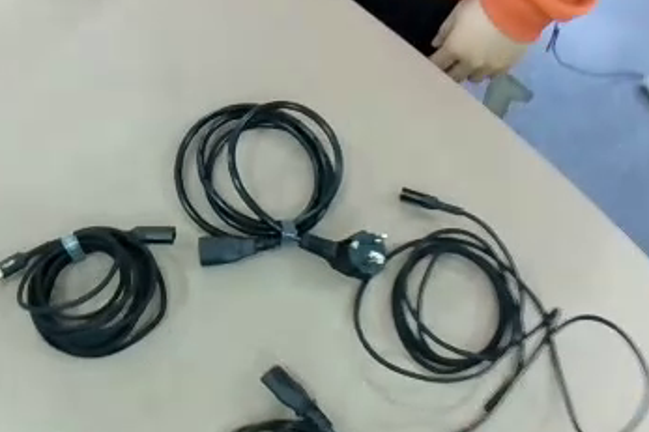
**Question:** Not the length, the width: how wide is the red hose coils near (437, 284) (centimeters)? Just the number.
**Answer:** Not visible.

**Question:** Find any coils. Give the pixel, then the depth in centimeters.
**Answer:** (94, 290), 52.1 cm

